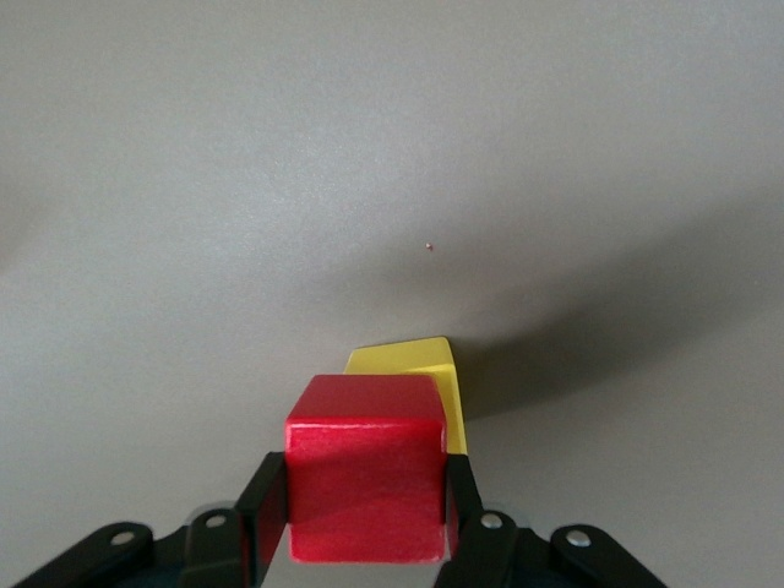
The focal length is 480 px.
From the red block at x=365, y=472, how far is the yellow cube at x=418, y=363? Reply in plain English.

distance from the red block to the yellow cube is roughly 7.1 cm

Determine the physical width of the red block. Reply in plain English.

In reality, the red block is 5.0 cm wide.

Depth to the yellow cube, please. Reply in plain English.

In camera coordinates, the yellow cube has a depth of 21.2 cm.

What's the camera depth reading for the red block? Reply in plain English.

The red block is at a depth of 14.9 cm.

